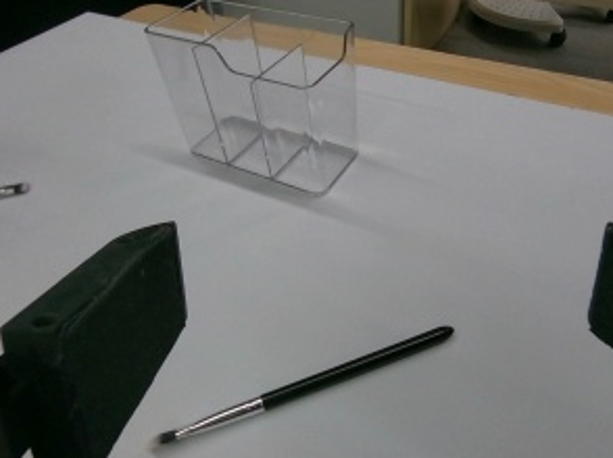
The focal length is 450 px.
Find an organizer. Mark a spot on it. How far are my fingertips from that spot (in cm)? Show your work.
Where the fingertips would meet: pixel (380, 246), depth ≈ 11.2 cm
Organizer: pixel (263, 92), depth ≈ 27.1 cm
Ahead = object depth - fingertip depth = 27.1 - 11.2 = 15.9 cm
Right of the fingertips ≈ -5.7 cm
Down from the fingertips ≈ -8.1 cm
Straight-line distance = √(ahead² + right² + down²) = √(15.9² + (-5.7)² + (-8.1)²) = 18.7 cm
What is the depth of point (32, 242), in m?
0.30
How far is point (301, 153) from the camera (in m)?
0.29
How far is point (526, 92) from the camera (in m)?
0.43
